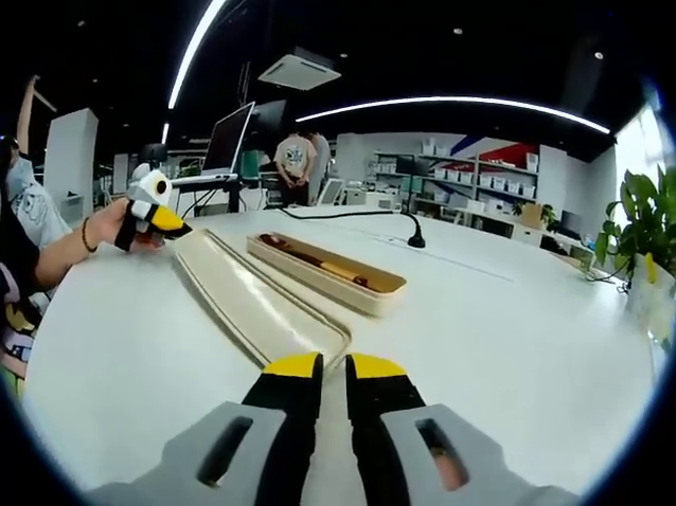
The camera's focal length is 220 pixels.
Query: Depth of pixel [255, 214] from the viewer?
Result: 0.660 m
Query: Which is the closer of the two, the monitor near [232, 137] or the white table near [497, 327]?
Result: The white table
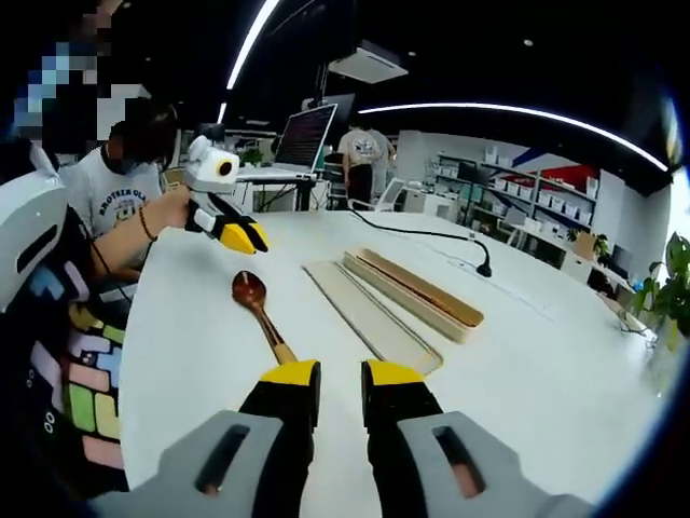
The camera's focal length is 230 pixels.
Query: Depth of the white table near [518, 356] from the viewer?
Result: 0.193 m
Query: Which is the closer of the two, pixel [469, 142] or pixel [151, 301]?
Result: Pixel [151, 301]
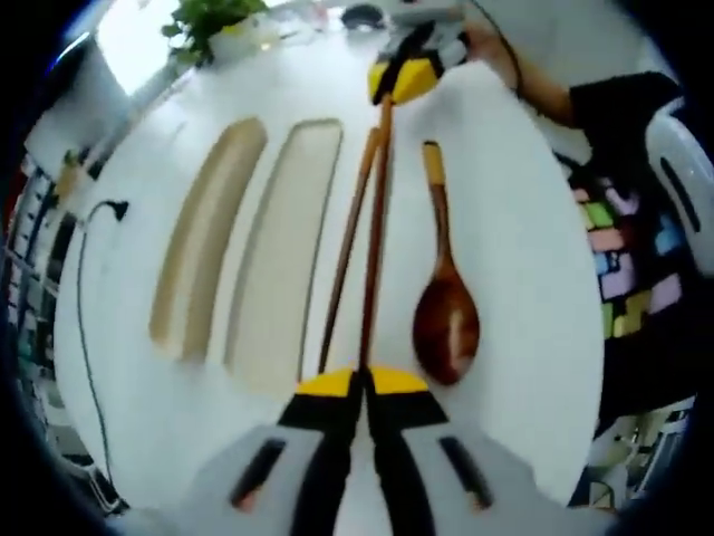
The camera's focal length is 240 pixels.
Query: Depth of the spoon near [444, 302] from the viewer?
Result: 0.120 m
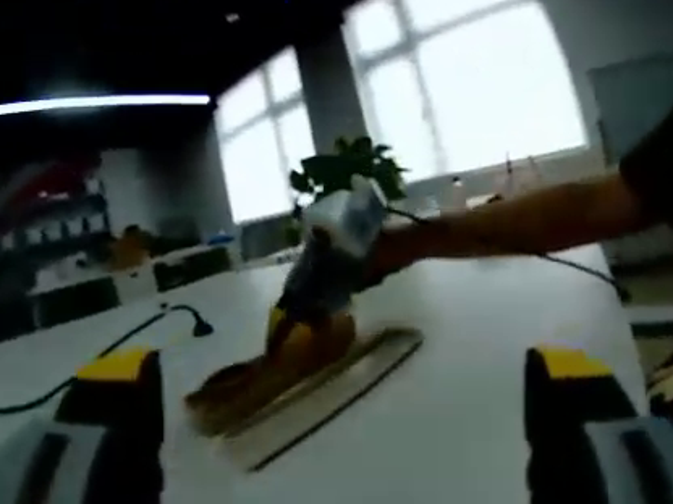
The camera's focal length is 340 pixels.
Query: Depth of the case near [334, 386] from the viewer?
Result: 0.313 m
